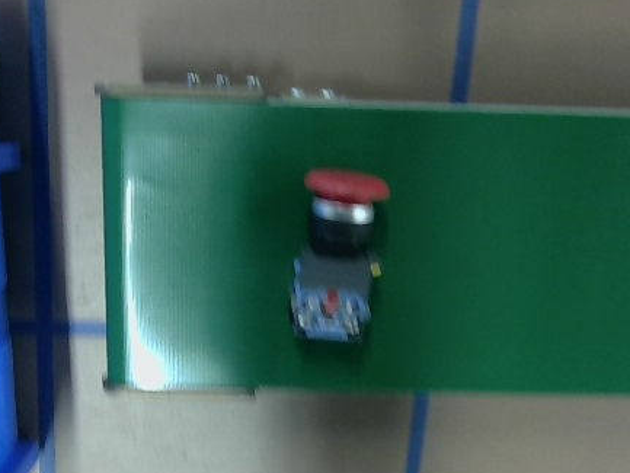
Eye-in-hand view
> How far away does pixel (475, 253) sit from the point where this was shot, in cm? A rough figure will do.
About 33 centimeters from the camera.
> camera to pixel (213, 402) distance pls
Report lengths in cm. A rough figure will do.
Depth: 46 centimeters.
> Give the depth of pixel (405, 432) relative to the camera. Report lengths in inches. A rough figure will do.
The camera is 19 inches from pixel (405, 432).
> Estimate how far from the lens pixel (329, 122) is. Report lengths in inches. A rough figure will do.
Pixel (329, 122) sits about 12 inches away.
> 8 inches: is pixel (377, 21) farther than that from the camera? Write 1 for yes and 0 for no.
1
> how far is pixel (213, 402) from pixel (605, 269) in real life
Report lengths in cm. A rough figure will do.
The distance is about 26 centimeters.
